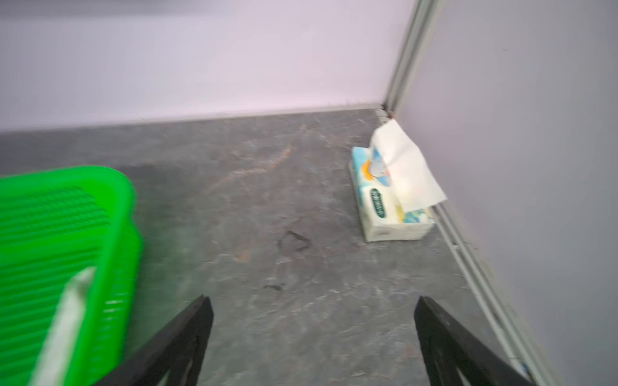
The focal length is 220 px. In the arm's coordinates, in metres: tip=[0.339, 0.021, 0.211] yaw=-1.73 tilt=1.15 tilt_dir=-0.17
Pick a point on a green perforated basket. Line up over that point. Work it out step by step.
Green perforated basket: at (67, 229)
Spot straight below the gripper: (305, 348)
Offset right in the image ≈ -0.322 m
Offset up in the image ≈ 0.121 m
Image right, in the arm's axes = (cos(yaw), sin(yaw)) = (cos(-1.73), sin(-1.73)) = (-0.159, -0.987)
Image up, in the arm's axes = (-sin(yaw), cos(yaw)) = (0.987, -0.159)
Move = offset right * image right + offset up * image up = -0.322 * (-0.159, -0.987) + 0.121 * (0.987, -0.159) = (0.171, 0.299) m
New position = tip + move = (0.339, 0.021) + (0.171, 0.299) = (0.510, 0.320) m
Length of the move = sqrt(0.171^2 + 0.299^2) = 0.344 m
Lined up already (within 0.02 m)? 0.344 >= 0.02, so no
